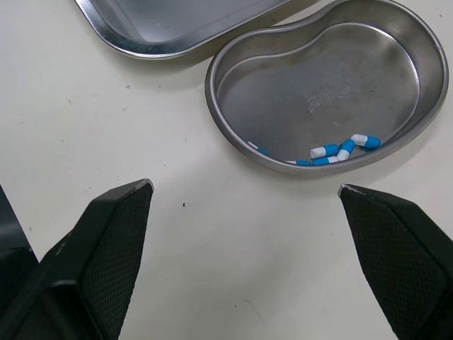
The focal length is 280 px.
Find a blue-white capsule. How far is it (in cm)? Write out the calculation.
Position in the image: (329, 150)
Edges: (310, 155), (338, 148)
Size in the image = √((338 − 310)² + (155 − 148)²) = 29 px
Real size ≈ 2.0 cm
Distance from the camera = focal length × real size ÷ size in the image = 280 × 2.0 ÷ 29 = 19.3 cm
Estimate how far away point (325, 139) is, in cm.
19.2
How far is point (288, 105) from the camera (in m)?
0.200
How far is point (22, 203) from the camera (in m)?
0.172
